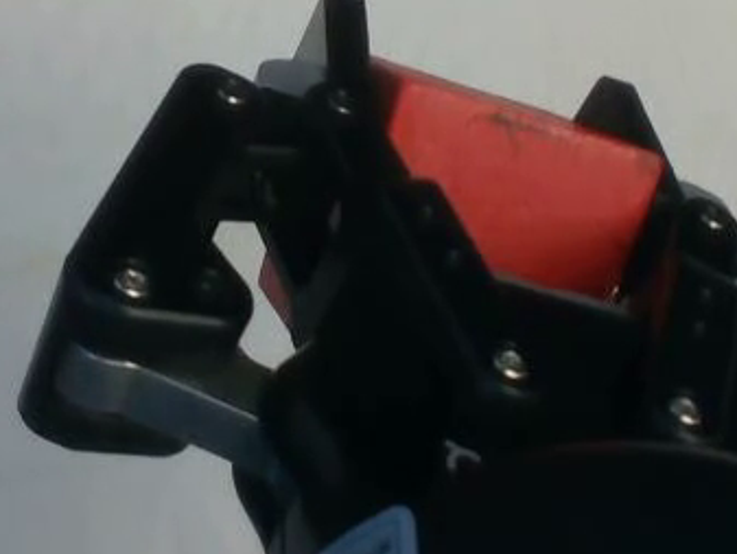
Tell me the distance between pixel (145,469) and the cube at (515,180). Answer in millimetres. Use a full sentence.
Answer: The vector from pixel (145,469) to the cube at (515,180) has a length of 373 mm.
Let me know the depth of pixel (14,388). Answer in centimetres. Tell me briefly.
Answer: The depth of pixel (14,388) is 51.7 cm.
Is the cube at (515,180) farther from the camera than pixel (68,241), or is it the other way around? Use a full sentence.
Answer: Seen from the camera, of the cube at (515,180) and pixel (68,241) the further one is pixel (68,241).
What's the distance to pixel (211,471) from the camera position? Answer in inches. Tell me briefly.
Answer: Pixel (211,471) has a depth from the camera of 21.6 in.
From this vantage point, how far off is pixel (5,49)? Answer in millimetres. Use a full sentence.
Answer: Relative to the camera, pixel (5,49) sits at a depth of 481 mm.
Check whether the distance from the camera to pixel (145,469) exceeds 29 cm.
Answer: yes
